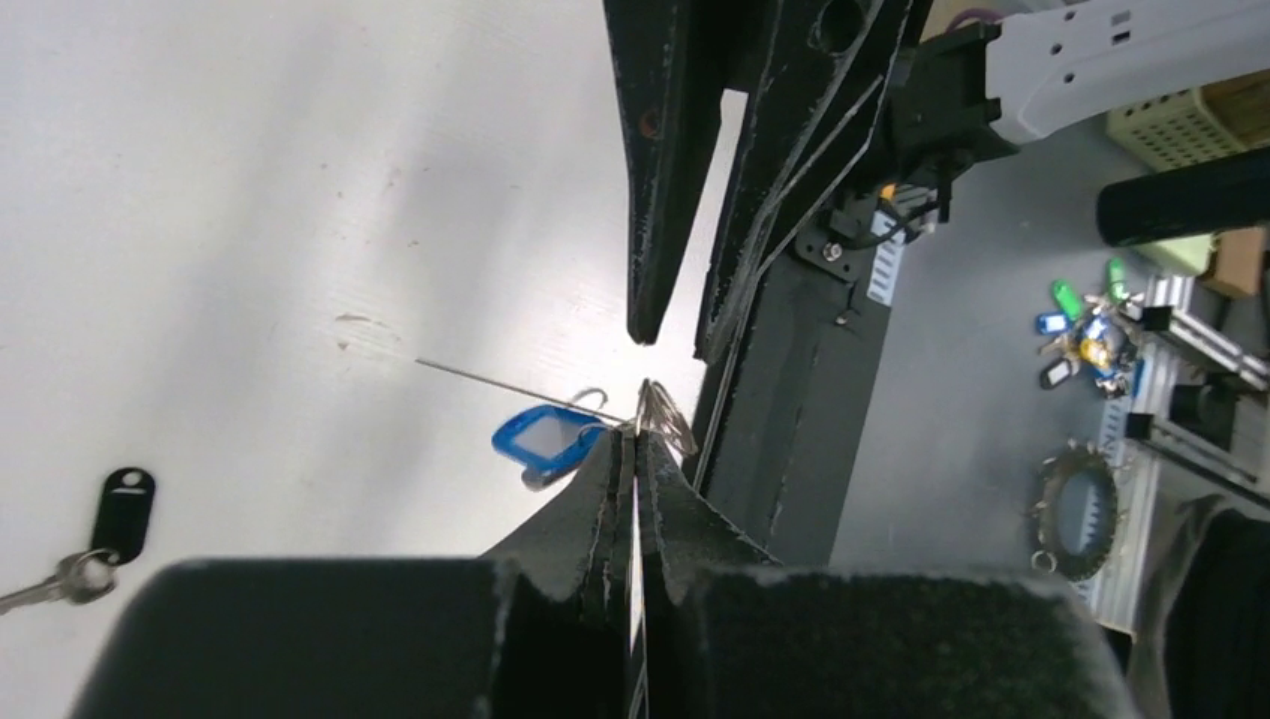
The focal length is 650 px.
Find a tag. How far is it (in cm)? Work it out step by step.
Position in the image: (120, 525)
Endpoints: (113, 561), (134, 468)
Apparent span = sqrt((134 - 113)^2 + (561 - 468)^2) = 95 px
Real span ≈ 4.6 cm
Distance = focal length * real span / apparent span = 650 * 4.6 / 95 = 31.5 cm
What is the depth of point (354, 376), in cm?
37.0
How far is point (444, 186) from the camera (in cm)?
39.2
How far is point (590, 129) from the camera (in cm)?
43.4
